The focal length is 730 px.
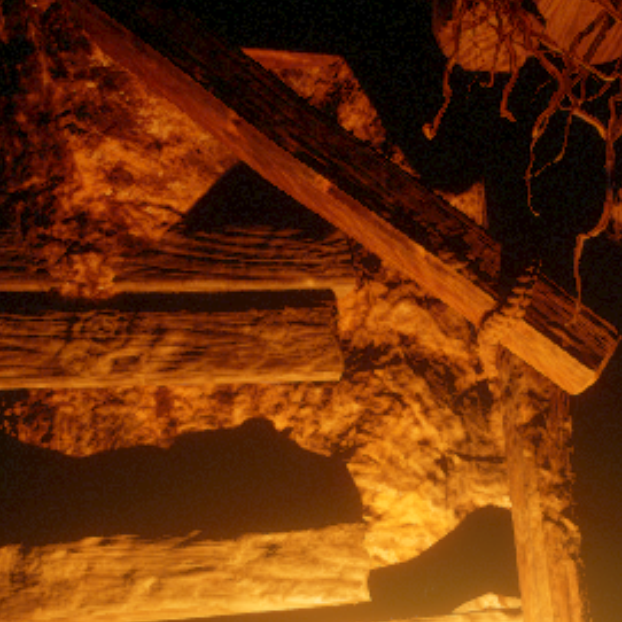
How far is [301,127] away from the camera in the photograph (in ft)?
7.16

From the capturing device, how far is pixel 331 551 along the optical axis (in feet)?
6.96

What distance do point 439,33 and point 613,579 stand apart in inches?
70.0

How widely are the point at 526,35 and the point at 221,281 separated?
4.00ft

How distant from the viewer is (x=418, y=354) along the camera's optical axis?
2347 millimetres

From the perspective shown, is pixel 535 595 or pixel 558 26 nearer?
pixel 535 595

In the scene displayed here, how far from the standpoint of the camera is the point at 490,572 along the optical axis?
2.41 metres

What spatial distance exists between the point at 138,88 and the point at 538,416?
1.52 meters

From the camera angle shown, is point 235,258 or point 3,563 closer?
point 3,563

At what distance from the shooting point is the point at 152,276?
245cm

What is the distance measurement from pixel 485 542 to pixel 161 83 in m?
1.73

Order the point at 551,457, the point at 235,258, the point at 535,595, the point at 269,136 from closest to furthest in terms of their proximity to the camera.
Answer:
1. the point at 535,595
2. the point at 551,457
3. the point at 269,136
4. the point at 235,258

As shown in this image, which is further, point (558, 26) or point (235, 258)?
point (235, 258)

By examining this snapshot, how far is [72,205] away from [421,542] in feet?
4.85

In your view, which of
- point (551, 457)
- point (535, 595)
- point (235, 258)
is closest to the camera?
point (535, 595)

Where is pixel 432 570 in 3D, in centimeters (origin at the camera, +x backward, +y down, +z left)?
(-229, 86, -40)

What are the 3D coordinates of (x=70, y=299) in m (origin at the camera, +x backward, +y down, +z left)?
(-2.43, 0.00, 0.71)

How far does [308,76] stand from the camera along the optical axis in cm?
268

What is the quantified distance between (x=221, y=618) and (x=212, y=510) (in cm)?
35

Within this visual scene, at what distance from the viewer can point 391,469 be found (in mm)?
2275

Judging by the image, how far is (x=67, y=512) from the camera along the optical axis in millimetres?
2305

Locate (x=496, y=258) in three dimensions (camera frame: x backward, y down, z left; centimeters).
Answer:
(-206, -13, -52)

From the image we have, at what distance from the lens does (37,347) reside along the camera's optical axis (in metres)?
2.35
